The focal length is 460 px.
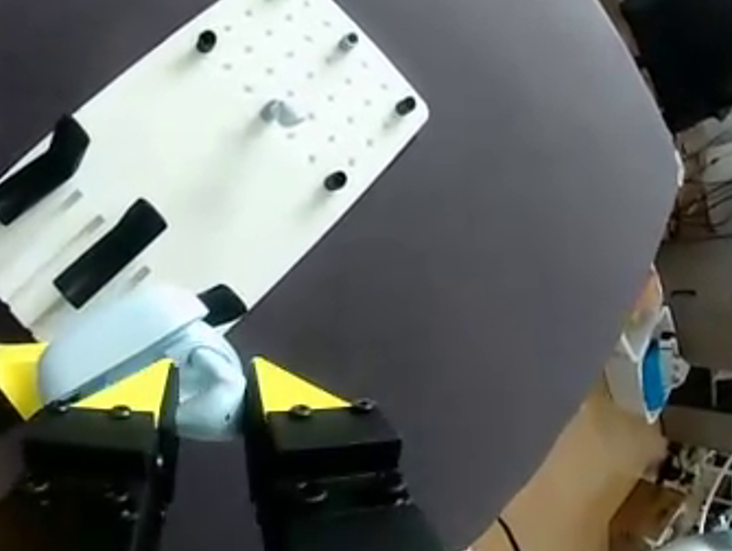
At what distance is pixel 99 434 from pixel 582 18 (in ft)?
1.928

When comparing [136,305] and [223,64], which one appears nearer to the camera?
[136,305]

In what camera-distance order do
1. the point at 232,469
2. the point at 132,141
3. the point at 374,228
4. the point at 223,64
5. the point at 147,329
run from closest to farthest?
the point at 147,329, the point at 132,141, the point at 223,64, the point at 232,469, the point at 374,228

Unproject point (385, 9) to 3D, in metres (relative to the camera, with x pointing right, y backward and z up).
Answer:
(0.026, -0.319, 0.202)

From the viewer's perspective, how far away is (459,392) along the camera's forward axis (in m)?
0.359

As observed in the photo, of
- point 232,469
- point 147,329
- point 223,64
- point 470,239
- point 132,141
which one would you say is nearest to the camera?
point 147,329

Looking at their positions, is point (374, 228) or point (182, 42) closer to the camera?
point (182, 42)

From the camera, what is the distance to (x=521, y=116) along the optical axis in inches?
15.11

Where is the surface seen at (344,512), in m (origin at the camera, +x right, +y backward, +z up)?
(-0.001, -0.074, -0.042)

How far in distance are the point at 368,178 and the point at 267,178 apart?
7.0 cm

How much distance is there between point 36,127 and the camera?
211 millimetres

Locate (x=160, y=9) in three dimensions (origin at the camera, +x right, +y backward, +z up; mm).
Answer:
(-126, -242, 173)

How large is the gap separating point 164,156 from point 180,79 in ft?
0.165

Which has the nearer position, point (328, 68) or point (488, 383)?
point (328, 68)

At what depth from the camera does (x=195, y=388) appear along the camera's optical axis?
0.345 ft

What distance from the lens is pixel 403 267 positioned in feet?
1.073

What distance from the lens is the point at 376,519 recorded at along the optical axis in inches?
2.88

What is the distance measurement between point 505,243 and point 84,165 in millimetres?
317

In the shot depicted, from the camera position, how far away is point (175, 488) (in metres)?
0.262

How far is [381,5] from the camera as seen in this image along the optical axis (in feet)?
1.041

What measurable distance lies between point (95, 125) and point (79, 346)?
196mm

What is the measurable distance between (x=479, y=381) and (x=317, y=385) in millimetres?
143

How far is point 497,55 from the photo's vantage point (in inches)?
14.69
